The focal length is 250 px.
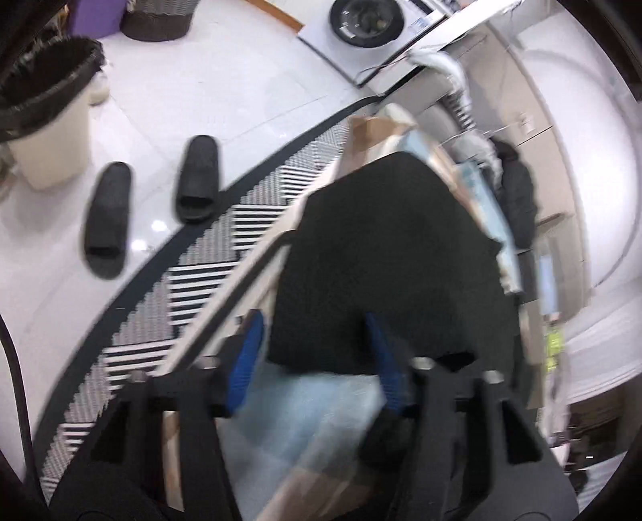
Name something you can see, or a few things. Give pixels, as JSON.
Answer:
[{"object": "counter", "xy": [225, 321]}]

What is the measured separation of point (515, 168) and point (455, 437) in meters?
2.137

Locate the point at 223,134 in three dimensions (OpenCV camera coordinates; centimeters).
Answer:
(-31.9, -42.3, 77.1)

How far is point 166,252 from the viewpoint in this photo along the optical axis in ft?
1.727

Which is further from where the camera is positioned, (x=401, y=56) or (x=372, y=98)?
(x=372, y=98)

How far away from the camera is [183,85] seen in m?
0.722

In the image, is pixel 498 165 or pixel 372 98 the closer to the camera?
pixel 498 165

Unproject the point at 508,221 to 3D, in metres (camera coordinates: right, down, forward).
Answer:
(1.452, -0.229, 1.397)

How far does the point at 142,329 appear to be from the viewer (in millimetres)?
400

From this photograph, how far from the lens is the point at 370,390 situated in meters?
0.139

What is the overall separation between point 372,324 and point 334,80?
74.20 inches

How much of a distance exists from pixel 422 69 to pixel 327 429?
1.716 metres

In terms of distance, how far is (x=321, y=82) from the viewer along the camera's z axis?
4.448 feet

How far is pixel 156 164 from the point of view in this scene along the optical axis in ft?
1.918

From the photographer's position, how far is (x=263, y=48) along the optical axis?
1.149 meters

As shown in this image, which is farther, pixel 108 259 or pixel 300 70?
pixel 300 70

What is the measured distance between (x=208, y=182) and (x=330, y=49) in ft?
5.190

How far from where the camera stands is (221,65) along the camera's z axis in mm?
884
